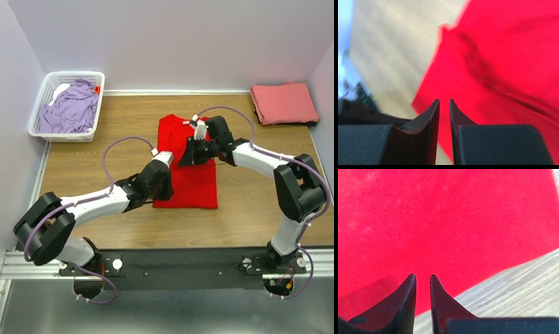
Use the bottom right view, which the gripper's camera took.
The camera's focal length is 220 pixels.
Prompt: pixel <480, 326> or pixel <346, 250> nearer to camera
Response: Of the two, pixel <480, 326> and pixel <346, 250>, the one nearest the camera is pixel <480, 326>.

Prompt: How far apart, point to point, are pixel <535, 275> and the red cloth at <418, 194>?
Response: distance from pixel <535, 275> to the red cloth at <418, 194> is roughly 15.9 cm

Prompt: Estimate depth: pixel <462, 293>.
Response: The camera sees pixel <462, 293> at a depth of 21.7 cm.

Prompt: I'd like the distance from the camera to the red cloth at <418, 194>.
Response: The red cloth at <418, 194> is at a depth of 18.3 cm.

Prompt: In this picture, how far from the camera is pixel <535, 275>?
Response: The z-distance from the camera to pixel <535, 275> is 25.2 cm.

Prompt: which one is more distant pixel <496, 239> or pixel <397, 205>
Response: Depth comparison of pixel <496, 239> and pixel <397, 205>: the farther is pixel <496, 239>.

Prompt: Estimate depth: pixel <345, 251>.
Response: The picture puts pixel <345, 251> at a depth of 16.4 cm.

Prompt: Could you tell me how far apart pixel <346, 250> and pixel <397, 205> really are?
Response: The distance separating pixel <346, 250> and pixel <397, 205> is roughly 5.4 cm.

